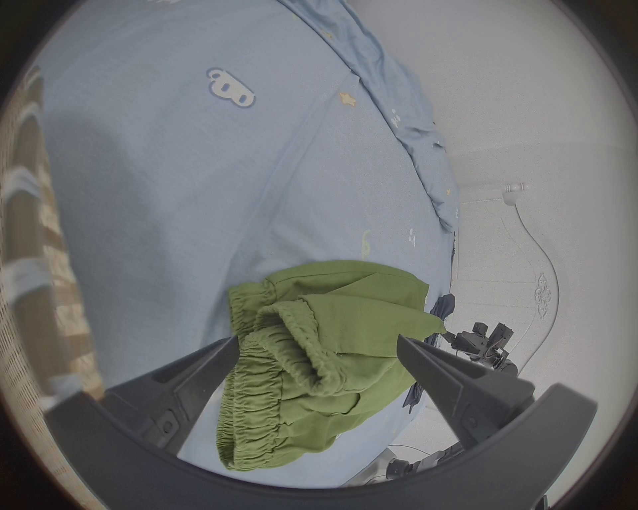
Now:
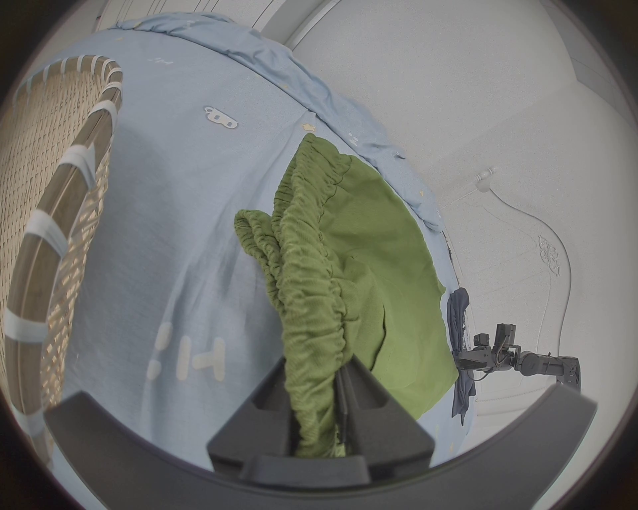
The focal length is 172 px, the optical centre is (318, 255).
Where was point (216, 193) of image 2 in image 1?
[219, 230]
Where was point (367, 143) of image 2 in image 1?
[409, 127]
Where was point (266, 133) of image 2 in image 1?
[292, 114]
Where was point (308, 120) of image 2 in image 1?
[350, 88]
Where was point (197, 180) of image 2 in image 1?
[194, 212]
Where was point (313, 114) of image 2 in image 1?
[357, 78]
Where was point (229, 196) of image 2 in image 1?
[235, 232]
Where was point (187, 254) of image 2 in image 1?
[195, 318]
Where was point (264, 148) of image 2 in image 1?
[286, 142]
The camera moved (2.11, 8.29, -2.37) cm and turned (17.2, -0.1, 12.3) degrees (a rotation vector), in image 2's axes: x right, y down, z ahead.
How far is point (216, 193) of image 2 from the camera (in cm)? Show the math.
Match in image 1: (219, 230)
Lens distortion: too large to triangulate
Estimated depth ~ 12.9 cm
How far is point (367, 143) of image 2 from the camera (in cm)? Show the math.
Match in image 1: (409, 127)
Lens distortion: too large to triangulate
Estimated depth ~ 44.1 cm
